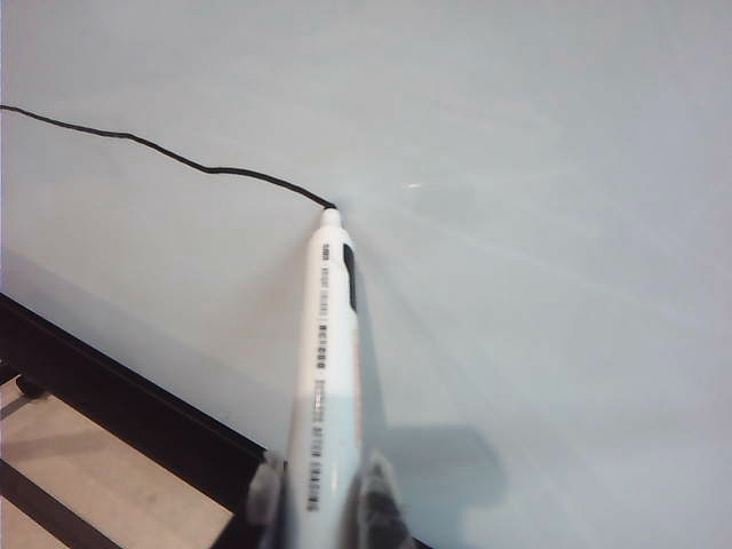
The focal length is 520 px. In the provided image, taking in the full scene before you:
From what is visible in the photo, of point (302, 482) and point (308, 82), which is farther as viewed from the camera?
point (308, 82)

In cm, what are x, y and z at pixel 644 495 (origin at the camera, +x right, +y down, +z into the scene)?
(9.0, 7.3, 17.2)

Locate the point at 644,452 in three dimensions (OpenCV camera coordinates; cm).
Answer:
(8.5, 5.6, 16.4)

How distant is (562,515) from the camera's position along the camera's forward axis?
0.628 feet

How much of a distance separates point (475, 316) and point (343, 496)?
0.298ft

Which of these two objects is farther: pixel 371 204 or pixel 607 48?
pixel 371 204

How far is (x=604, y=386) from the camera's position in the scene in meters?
0.16

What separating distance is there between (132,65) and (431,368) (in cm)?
15.9

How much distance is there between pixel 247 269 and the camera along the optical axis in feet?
0.70

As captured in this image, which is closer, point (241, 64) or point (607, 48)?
point (607, 48)

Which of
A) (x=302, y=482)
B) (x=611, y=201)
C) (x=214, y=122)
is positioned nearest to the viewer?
(x=302, y=482)

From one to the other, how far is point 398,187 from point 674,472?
0.406 feet

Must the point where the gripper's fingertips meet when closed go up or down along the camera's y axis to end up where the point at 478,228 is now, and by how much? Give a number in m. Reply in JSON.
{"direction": "up", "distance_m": 0.051}

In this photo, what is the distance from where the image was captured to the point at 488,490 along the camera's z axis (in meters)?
0.20

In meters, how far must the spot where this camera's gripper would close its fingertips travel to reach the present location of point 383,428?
0.13

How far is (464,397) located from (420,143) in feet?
0.31

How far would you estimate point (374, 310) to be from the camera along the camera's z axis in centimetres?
19.1

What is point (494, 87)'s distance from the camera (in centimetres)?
13.4

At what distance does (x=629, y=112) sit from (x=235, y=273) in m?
0.16

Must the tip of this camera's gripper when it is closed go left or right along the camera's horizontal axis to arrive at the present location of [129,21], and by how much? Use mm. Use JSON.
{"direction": "left", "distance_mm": 78}

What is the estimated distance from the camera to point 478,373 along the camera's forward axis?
18.1 centimetres

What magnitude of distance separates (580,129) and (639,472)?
113 millimetres

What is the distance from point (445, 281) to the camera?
17.1 centimetres

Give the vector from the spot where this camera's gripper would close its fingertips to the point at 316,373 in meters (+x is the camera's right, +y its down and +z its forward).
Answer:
(-0.004, -0.014, 0.022)

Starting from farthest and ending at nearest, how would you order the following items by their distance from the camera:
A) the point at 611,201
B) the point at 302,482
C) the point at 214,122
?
the point at 214,122 → the point at 611,201 → the point at 302,482

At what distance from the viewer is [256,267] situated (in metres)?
0.21

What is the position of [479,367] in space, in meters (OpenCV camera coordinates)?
(0.037, 0.033, 0.180)
